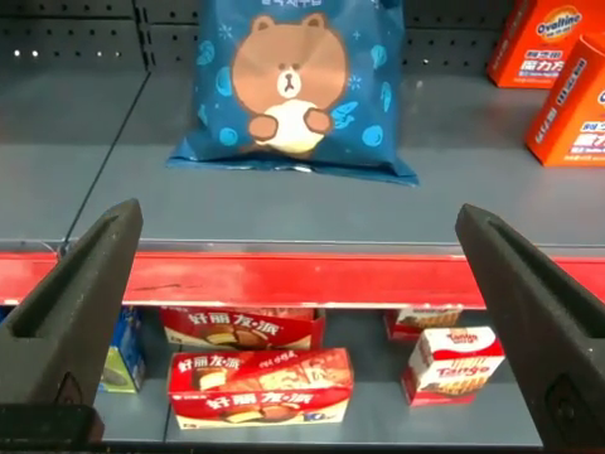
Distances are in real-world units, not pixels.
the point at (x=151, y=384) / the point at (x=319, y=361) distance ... 25.5cm
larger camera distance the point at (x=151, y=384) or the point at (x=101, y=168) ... the point at (x=151, y=384)
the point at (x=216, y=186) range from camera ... 31.1cm
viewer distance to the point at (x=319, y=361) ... 52.6cm
